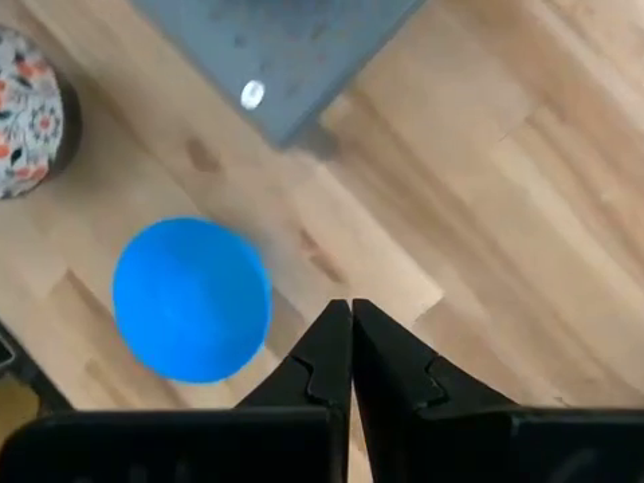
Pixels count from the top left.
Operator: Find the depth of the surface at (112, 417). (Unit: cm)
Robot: 3.4 cm
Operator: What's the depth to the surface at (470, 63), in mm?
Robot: 295 mm
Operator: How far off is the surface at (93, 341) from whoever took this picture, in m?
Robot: 0.377 m
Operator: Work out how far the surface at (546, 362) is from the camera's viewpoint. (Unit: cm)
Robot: 30.7 cm
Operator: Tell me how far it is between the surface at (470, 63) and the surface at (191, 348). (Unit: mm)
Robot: 284 mm
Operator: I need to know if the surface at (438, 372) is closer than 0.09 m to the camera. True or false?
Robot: true
